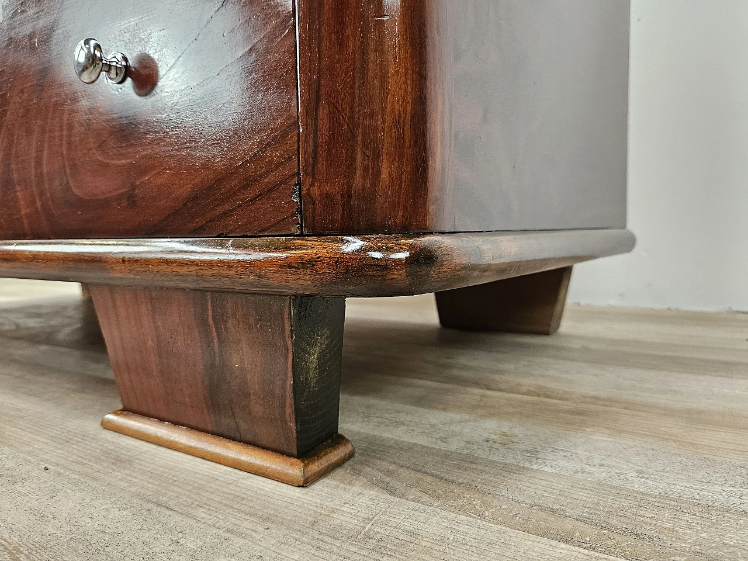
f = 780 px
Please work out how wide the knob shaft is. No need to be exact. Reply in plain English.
2 cm wide.
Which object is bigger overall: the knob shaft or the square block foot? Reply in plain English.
Larger one: the square block foot.
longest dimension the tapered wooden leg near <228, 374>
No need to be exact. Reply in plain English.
Best guess, 14 cm.
